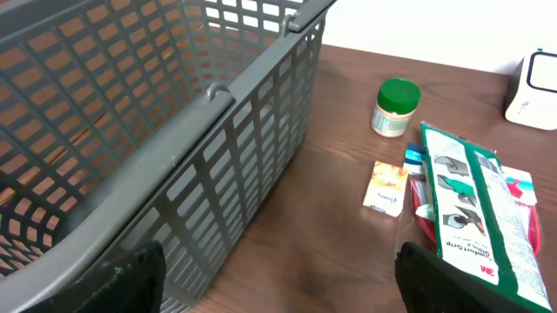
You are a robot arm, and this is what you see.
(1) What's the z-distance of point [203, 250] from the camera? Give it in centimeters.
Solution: Its depth is about 25.0 cm.
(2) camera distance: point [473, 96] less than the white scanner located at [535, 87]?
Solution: No
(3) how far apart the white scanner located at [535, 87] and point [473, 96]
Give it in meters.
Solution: ~0.104 m
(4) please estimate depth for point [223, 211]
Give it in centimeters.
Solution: Roughly 25.3 cm from the viewpoint.
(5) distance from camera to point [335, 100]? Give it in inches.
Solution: 21.0 in, roughly.
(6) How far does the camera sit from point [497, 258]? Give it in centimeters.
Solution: Approximately 27.2 cm.
